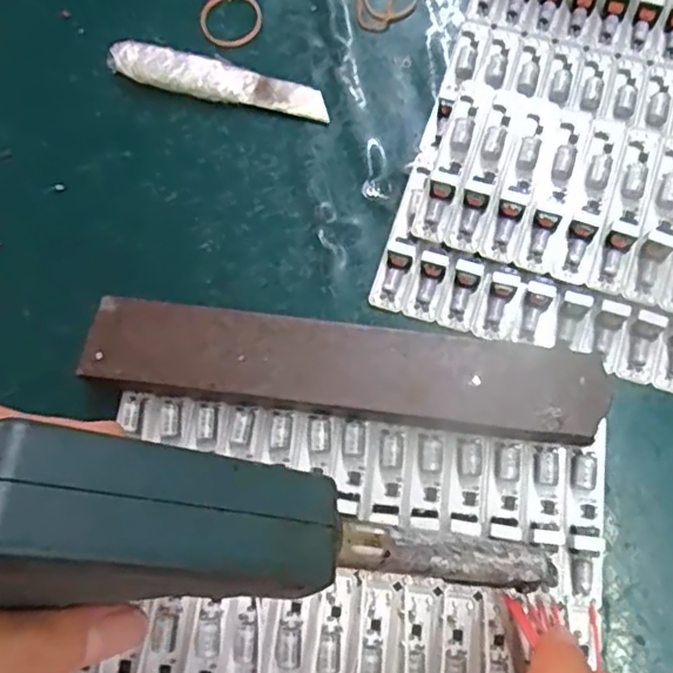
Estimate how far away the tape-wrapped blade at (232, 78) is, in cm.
31.4
